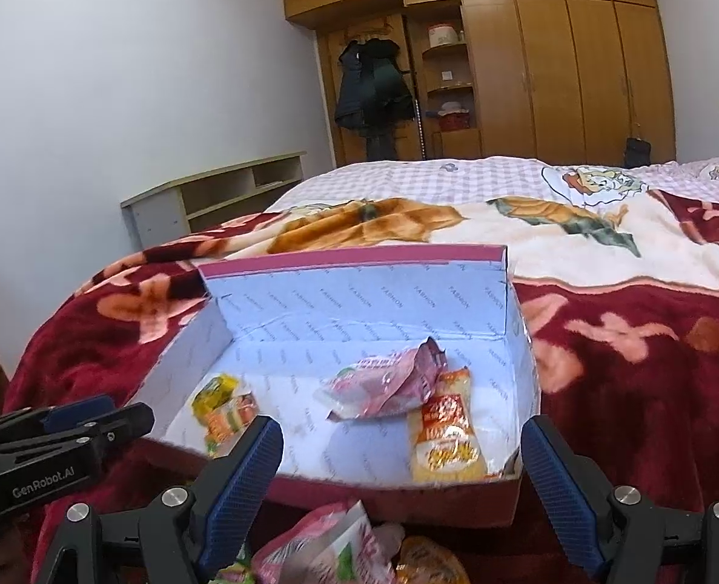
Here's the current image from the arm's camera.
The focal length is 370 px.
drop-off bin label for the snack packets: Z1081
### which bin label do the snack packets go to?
Z1081

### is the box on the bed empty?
no, there are packets in it

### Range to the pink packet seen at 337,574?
~0.10 metres

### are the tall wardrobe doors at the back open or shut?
shut

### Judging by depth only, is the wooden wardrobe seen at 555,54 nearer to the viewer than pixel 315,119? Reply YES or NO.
YES

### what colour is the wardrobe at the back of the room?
The wardrobe is an orange-brown wood colour.

